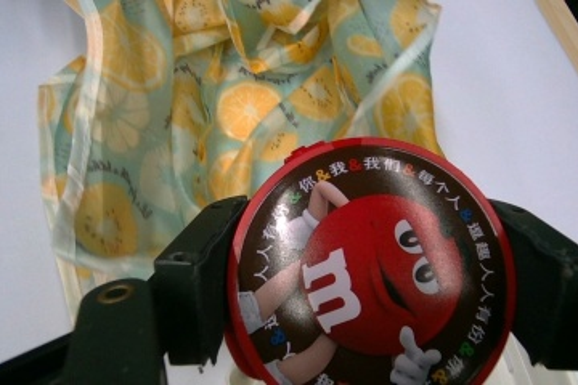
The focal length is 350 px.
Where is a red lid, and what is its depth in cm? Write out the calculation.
Position in the image: (371, 270)
Edge pixels: (232, 260), (511, 260)
Span in pixels = 511 - 232 = 279 px
Physical span ≈ 6.2 cm
Distance from the camera = focal length * physical span / span in pixels = 350 * 6.2 / 279 = 7.8 cm
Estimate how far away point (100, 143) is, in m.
0.17
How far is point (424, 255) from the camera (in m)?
0.08
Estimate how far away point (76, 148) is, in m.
0.17
